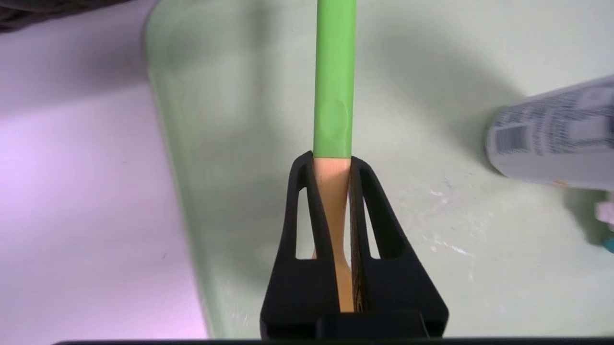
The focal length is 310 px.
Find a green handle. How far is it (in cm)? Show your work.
Location: (336, 39)
Edge pixels: (315, 78), (353, 79)
Apparent size = sqrt((353 - 315)^2 + (79 - 78)^2) = 38 px
Actual size: about 1.6 cm
Distance = focal length * actual size / apparent size = 310 * 1.6 / 38 = 13.1 cm
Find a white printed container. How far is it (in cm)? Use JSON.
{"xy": [550, 132], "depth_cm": 13.6}
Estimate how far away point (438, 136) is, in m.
0.190
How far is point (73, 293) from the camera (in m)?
0.189
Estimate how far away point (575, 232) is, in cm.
19.6
